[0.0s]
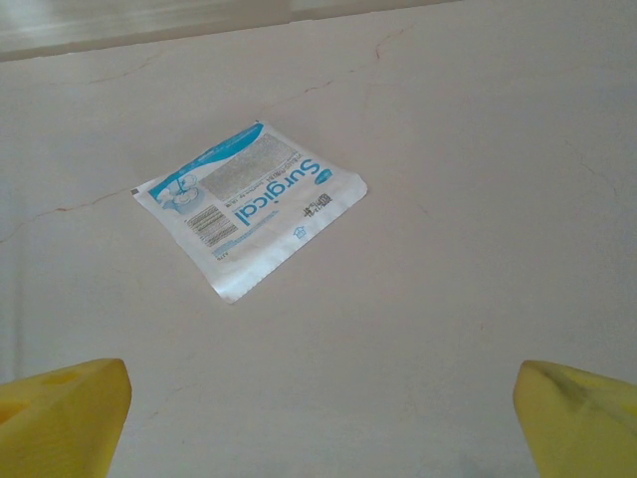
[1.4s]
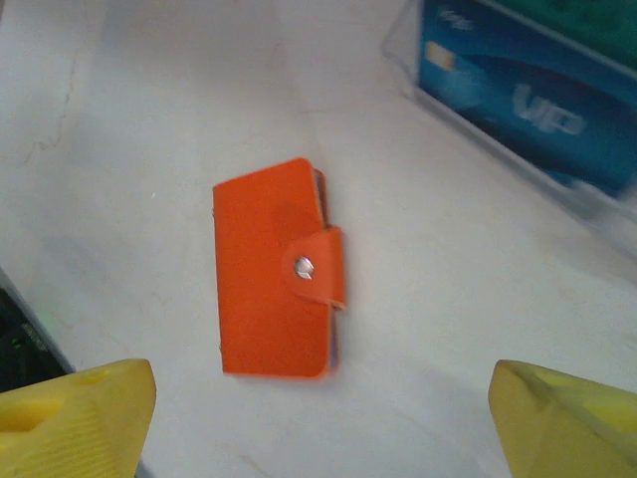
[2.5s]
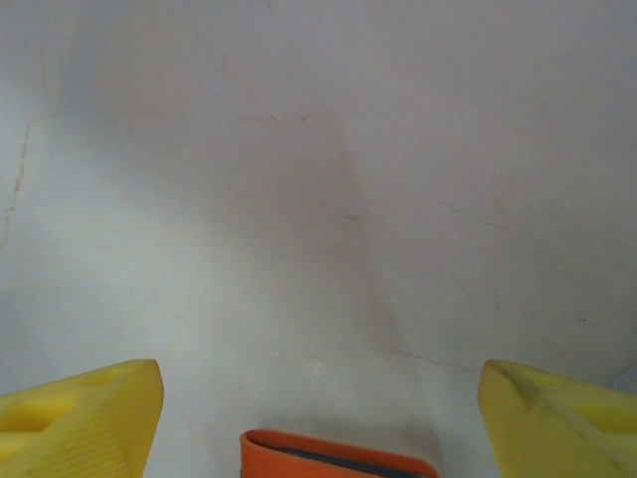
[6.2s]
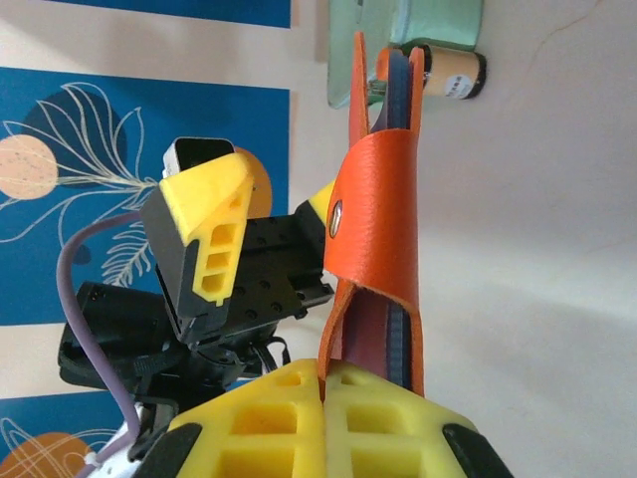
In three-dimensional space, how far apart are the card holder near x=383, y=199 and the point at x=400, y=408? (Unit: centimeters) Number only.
4.2
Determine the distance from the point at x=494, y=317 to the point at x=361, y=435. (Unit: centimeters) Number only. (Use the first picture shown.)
7.3
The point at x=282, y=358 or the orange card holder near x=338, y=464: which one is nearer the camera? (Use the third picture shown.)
orange card holder near x=338, y=464
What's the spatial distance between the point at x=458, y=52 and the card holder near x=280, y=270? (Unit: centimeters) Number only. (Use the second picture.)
11.6
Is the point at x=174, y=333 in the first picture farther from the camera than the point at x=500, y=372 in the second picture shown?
Yes.
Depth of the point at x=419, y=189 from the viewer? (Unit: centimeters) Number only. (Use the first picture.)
21.2
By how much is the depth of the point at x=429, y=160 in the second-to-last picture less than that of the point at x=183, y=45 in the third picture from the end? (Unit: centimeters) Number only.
14.1
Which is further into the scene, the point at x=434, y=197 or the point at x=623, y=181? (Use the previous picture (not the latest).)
point at x=434, y=197
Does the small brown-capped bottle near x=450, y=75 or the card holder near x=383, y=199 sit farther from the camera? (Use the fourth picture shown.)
small brown-capped bottle
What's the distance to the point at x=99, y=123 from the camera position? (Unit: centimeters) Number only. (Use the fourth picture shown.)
63.7
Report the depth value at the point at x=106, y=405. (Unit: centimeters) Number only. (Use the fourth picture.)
68.3
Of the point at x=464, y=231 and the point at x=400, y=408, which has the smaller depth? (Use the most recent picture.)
point at x=400, y=408
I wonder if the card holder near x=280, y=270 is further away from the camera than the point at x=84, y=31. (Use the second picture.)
No.
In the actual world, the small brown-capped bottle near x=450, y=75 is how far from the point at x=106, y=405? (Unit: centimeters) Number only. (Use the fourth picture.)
73.9
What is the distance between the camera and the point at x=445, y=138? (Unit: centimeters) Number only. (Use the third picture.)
12.0
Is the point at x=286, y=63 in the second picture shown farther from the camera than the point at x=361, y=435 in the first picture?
Yes.
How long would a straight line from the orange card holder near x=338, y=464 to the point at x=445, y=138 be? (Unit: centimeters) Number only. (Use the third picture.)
10.5
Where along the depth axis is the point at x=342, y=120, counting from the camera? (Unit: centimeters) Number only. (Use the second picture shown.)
19.3
